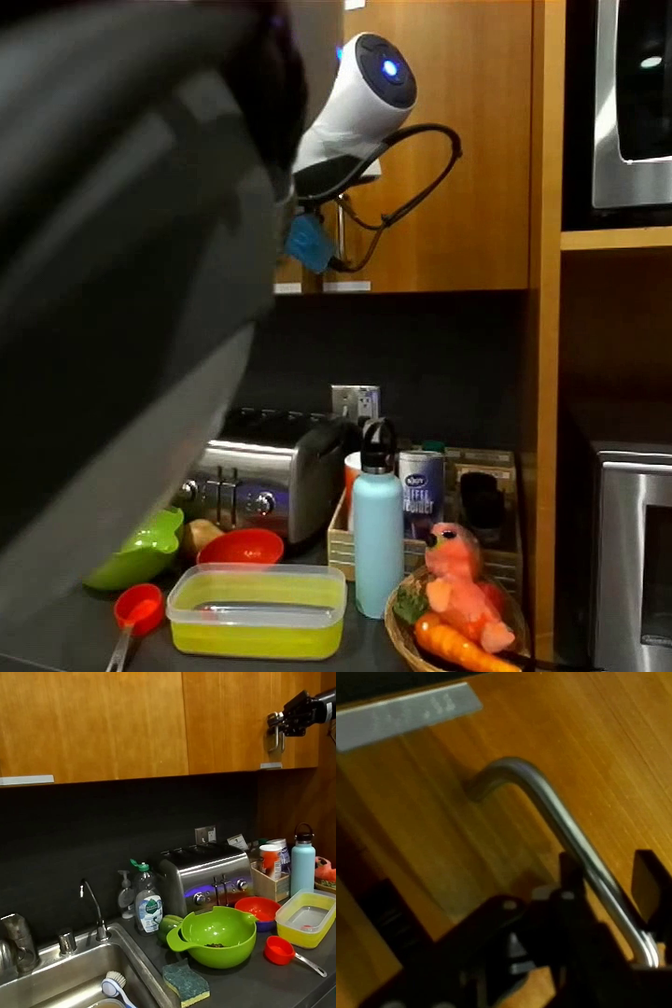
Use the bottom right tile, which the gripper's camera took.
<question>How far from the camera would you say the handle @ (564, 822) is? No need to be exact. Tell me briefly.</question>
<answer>0.16 meters or so.</answer>
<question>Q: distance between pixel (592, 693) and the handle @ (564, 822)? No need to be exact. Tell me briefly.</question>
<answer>Somewhere around 0.17 meters.</answer>
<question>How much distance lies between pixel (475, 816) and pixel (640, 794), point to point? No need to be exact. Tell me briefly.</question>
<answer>It's about 0.14 meters.</answer>
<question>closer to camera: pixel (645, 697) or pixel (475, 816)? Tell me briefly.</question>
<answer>That would be pixel (475, 816).</answer>
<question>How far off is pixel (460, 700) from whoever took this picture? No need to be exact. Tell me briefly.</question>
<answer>Close to 0.22 meters.</answer>
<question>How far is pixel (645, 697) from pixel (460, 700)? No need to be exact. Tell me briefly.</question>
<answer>It's about 0.18 meters.</answer>
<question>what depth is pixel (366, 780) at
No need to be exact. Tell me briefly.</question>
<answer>0.19 meters or so.</answer>
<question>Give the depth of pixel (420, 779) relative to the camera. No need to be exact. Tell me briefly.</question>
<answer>It's 0.20 meters away.</answer>
